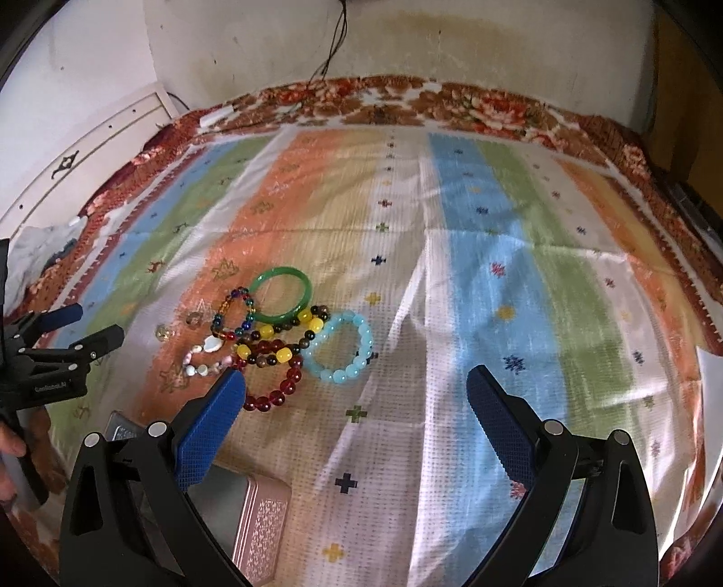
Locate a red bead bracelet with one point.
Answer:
(276, 384)

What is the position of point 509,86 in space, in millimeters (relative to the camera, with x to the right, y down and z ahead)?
(519, -731, 659)

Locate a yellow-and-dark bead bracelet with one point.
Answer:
(283, 339)

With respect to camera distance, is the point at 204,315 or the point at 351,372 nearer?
the point at 351,372

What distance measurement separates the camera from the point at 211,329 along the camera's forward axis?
255 millimetres

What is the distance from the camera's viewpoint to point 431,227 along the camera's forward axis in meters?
0.34

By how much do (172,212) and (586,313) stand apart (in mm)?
679

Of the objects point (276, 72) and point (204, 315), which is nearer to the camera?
point (204, 315)

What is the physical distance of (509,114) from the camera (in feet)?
2.01

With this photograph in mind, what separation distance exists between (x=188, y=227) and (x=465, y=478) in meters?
0.49

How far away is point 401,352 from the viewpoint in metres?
0.24

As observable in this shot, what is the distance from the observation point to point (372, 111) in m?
0.67

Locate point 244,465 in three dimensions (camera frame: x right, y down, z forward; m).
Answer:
(-0.093, 0.136, 0.179)

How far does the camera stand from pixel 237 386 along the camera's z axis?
99 millimetres

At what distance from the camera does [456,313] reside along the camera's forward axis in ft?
0.86

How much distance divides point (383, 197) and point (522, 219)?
8.33 inches

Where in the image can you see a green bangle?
[283,300]

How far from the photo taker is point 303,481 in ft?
0.56

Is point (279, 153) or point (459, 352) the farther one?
point (279, 153)

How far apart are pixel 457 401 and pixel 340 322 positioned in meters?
0.13

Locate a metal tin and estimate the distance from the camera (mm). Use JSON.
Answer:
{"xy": [253, 519], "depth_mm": 108}

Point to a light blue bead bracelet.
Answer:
(344, 348)
